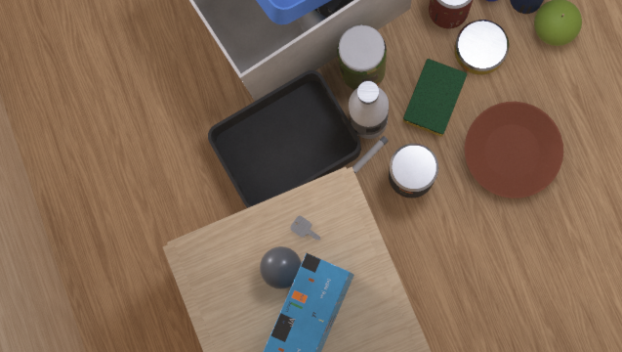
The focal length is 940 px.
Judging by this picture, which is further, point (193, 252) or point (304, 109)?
point (304, 109)

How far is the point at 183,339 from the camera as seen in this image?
152.3 centimetres

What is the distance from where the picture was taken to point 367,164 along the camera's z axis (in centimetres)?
153.6

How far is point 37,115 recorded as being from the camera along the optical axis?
158.4cm

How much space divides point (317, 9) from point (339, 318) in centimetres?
49.4

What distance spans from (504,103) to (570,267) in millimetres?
280

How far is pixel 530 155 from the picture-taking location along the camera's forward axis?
1516mm

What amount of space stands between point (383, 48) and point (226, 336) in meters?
0.48

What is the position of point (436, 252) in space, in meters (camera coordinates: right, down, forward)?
(0.202, 0.123, 1.512)

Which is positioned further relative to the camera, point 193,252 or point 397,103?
point 397,103

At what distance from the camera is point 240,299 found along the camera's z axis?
128.4 centimetres

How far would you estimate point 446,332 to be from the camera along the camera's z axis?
4.909 ft

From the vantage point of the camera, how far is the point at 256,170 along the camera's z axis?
154.4 cm

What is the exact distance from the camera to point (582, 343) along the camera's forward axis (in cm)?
148.0

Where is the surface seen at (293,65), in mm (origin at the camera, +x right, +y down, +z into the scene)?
(-27, -171, 1448)

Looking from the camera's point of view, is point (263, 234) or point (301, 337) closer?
point (301, 337)

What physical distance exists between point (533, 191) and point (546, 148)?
75mm

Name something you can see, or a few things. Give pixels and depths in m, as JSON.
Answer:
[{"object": "sponge", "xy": [435, 97], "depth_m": 1.512}, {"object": "bin", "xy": [285, 140], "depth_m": 1.547}]
